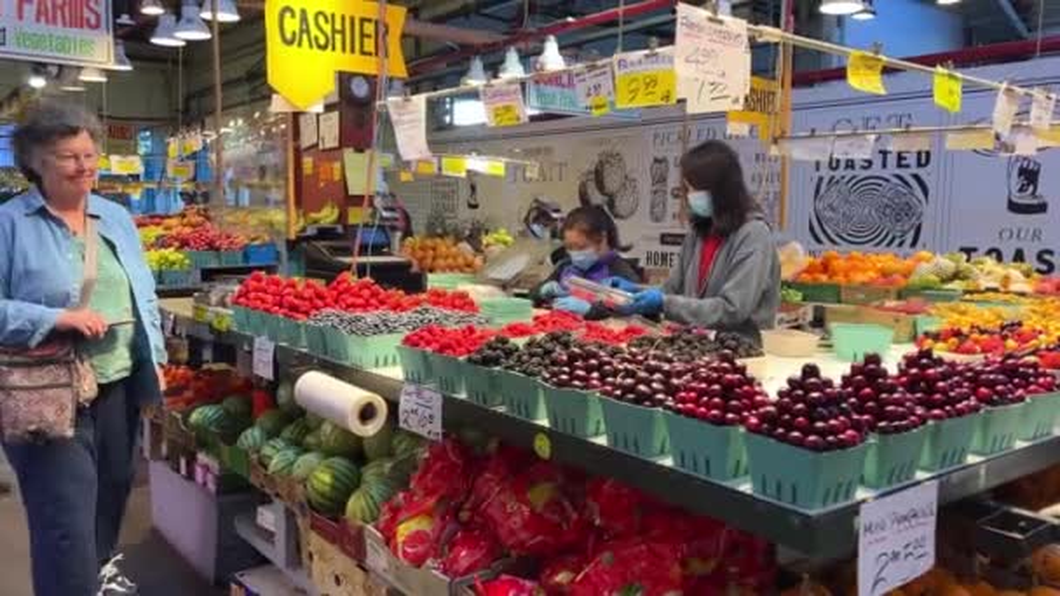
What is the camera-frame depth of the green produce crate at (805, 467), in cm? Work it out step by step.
Edge pixels: (748, 468), (861, 478)
Physical size across the view ≈ 18.4 cm
Size in pixels = √((861 - 748)² + (478 - 468)²) = 113 px
Focal length ≈ 900 px
Distance from the camera = focal length · physical size / size in pixels = 900 · 18.4 / 113 = 146.5 cm
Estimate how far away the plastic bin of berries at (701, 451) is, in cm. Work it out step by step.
Edge pixels: (668, 442), (746, 458)
Physical size across the view ≈ 14.1 cm
Size in pixels = √((746 - 668)² + (458 - 442)²) = 80 px
Distance from the camera = focal length · physical size / size in pixels = 900 · 14.1 / 80 = 158.6 cm
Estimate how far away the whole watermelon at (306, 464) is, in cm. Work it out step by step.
Edge pixels: (318, 452), (294, 479)
Physical size across the view ≈ 12.9 cm
Size in pixels = √((318 - 294)² + (479 - 452)²) = 36 px
Distance from the camera = focal length · physical size / size in pixels = 900 · 12.9 / 36 = 322.5 cm
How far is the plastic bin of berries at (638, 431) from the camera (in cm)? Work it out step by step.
Edge pixels: (603, 420), (667, 434)
Physical size across the view ≈ 12.6 cm
Size in pixels = √((667 - 603)² + (434 - 420)²) = 66 px
Distance from the camera = focal length · physical size / size in pixels = 900 · 12.6 / 66 = 171.8 cm
